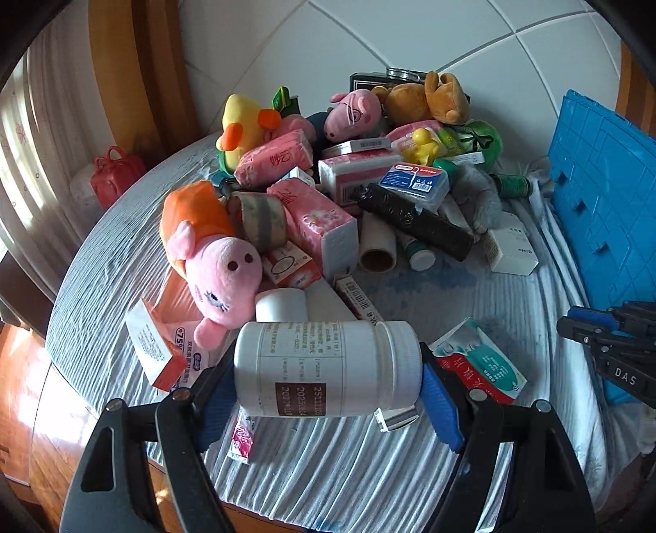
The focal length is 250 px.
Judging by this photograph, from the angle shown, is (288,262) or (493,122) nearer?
(288,262)

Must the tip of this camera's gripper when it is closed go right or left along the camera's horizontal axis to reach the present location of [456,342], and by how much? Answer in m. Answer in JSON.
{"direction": "right", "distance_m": 0.128}

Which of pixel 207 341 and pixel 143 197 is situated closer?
pixel 207 341

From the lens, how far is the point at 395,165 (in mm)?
315

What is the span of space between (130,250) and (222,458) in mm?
389

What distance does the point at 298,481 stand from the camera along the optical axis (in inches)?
6.65

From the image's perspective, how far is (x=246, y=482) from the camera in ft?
0.544

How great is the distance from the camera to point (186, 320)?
275 millimetres

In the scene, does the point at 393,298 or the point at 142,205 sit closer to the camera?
the point at 393,298

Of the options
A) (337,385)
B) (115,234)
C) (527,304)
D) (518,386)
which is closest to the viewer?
(337,385)

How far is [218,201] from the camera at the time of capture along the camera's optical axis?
0.262m

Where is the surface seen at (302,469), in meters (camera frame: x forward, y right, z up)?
(0.176, -0.022, -0.173)

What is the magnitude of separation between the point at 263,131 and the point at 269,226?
0.220 m

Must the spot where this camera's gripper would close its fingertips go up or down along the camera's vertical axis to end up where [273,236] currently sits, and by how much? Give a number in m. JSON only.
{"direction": "up", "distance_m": 0.074}

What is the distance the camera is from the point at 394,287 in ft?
0.960

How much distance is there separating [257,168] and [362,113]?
0.640 feet

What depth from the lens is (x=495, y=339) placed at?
0.238 meters

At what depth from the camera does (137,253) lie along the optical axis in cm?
35.5

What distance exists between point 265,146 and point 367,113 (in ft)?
0.582

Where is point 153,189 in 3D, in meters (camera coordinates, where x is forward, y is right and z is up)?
(0.500, -0.443, 0.219)

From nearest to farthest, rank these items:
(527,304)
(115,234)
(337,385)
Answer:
(337,385) < (527,304) < (115,234)

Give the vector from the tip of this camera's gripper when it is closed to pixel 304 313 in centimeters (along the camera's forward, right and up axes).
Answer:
(8.0, -1.9, 0.3)

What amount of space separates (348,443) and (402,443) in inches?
1.96

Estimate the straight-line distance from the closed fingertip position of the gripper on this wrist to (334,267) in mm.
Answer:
138

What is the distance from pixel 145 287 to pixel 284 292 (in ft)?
0.856

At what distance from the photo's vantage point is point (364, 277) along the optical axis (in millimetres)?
303

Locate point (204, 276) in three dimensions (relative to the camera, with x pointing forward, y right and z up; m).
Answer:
(0.202, -0.108, -0.001)
